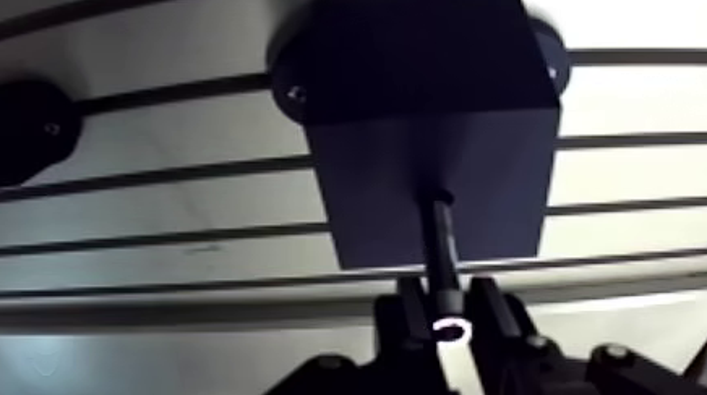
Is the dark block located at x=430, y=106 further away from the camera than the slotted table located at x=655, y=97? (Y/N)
N.

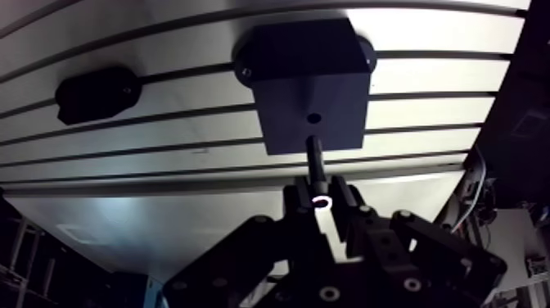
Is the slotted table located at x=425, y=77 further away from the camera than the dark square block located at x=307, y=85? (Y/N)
Y.

